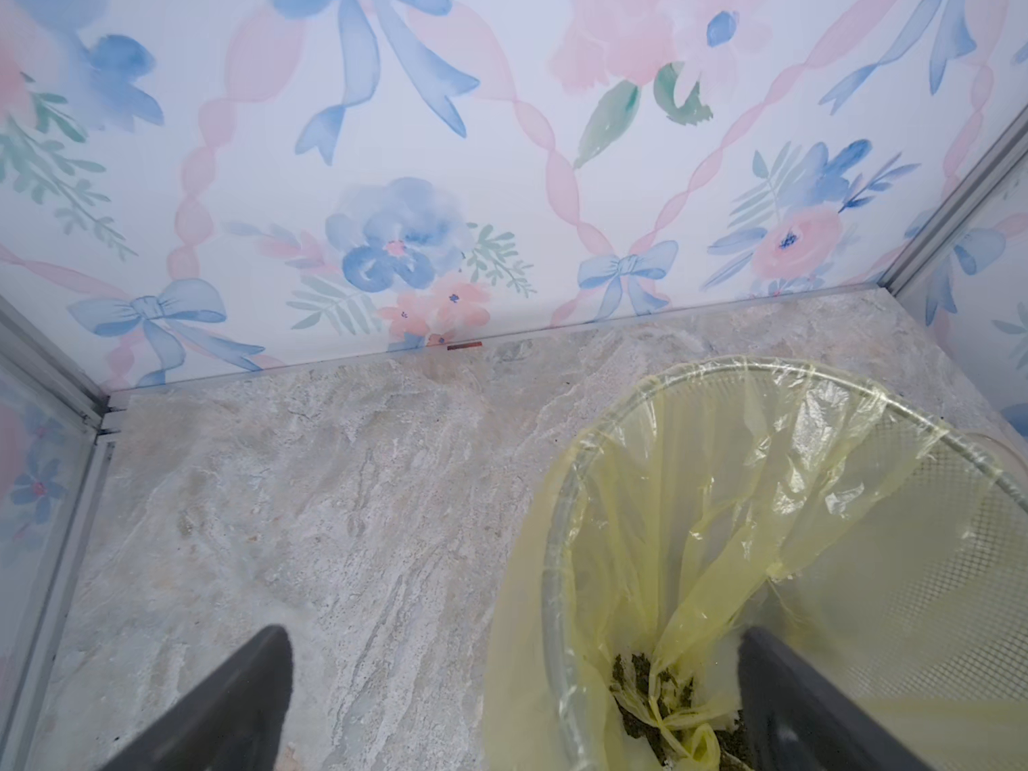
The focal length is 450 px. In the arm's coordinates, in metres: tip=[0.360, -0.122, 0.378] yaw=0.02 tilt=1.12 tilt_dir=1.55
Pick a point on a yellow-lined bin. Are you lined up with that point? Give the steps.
Yellow-lined bin: pixel (553, 535)
Going straight down, the gripper lands at: (492, 731)
Gap right in the image: about 0.020 m
Gap up in the image: about 0.057 m
Image right, in the arm's axes = (cos(yaw), sin(yaw)) = (cos(0.02), sin(0.02)) = (1.000, 0.020)
Image up, in the arm's axes = (-sin(yaw), cos(yaw)) = (-0.020, 1.000)
Move = gap right * image right + gap up * image up = 0.020 * (1.000, 0.020) + 0.057 * (-0.020, 1.000) = (0.019, 0.057) m
Target = tip + move = (0.360, -0.122) + (0.019, 0.057) = (0.379, -0.065) m
Distance to move = sqrt(0.019^2 + 0.057^2) = 0.060 m
Lined up (within 0.02 m)? 0.060 >= 0.02, so no
